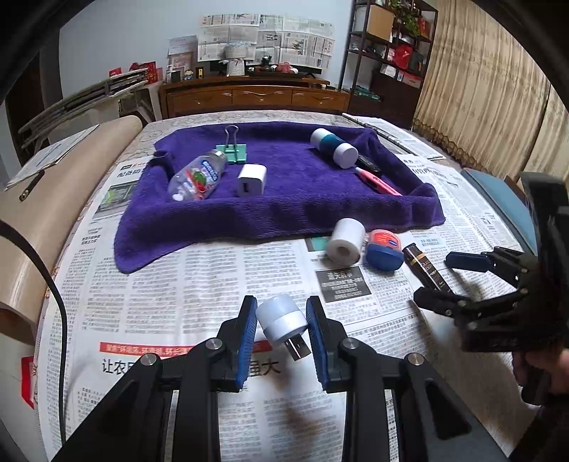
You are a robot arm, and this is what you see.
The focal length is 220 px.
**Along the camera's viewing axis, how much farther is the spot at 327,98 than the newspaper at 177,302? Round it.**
163 cm

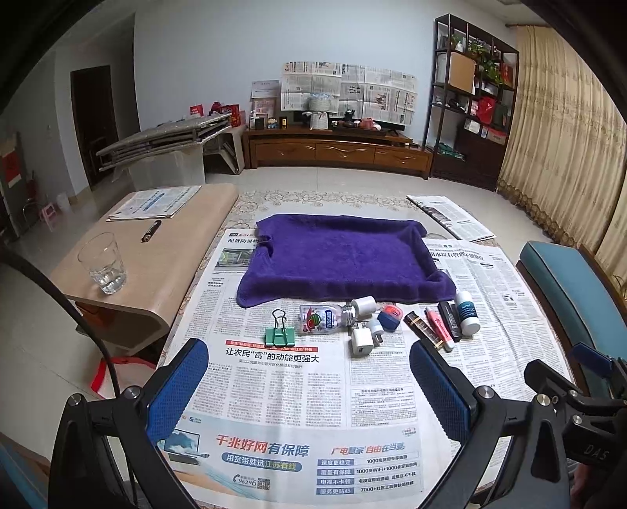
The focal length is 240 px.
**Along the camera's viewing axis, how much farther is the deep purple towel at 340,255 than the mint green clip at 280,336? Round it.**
15 cm

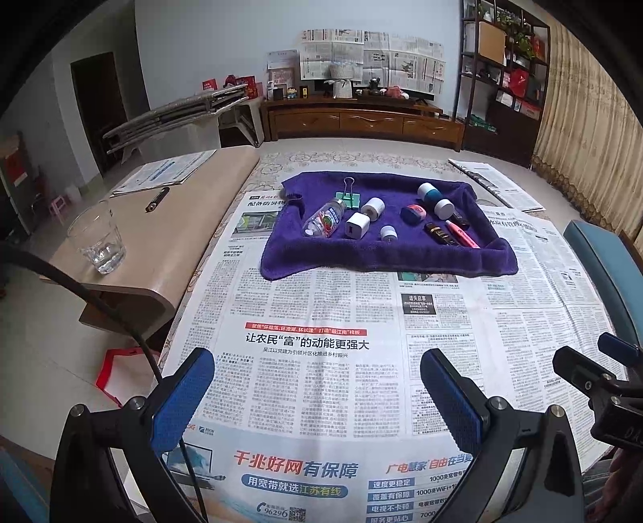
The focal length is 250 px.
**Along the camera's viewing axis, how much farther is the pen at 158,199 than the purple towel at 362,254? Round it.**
9 cm

